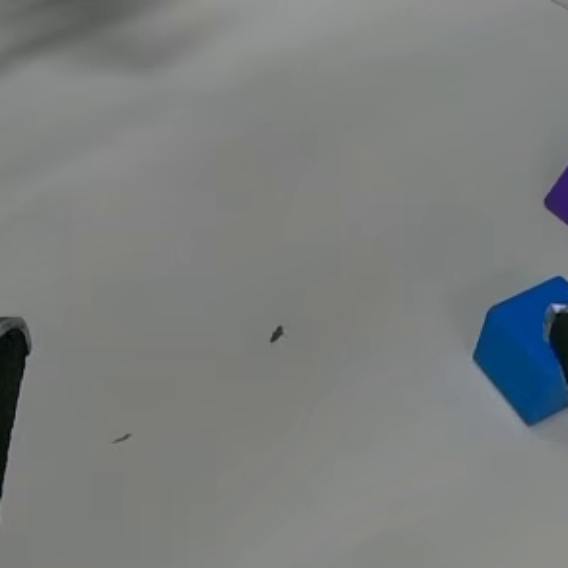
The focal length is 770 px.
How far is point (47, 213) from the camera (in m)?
0.308
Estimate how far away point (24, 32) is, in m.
0.392
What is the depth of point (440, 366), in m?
0.251
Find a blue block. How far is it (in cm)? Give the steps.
Pixel: (516, 358)
Edge pixels: (515, 409), (540, 285)
Span in the image = √((540 − 515)² + (409 − 285)²) = 126 px
Actual span ≈ 3.9 cm
Depth = focal length × actual span ÷ span in the image = 770 × 3.9 ÷ 126 = 23.8 cm
